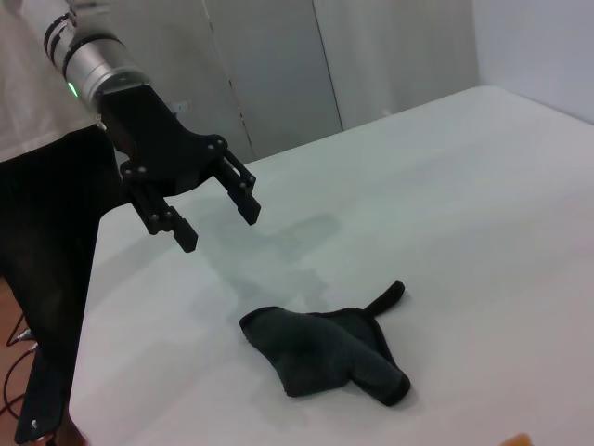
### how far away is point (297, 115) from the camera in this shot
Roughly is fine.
About 203 centimeters.

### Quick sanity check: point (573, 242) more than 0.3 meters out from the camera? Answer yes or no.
Yes.

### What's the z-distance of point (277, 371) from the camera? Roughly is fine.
About 42 centimeters.

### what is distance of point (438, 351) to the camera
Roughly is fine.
About 41 centimeters.

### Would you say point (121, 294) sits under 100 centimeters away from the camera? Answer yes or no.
Yes.

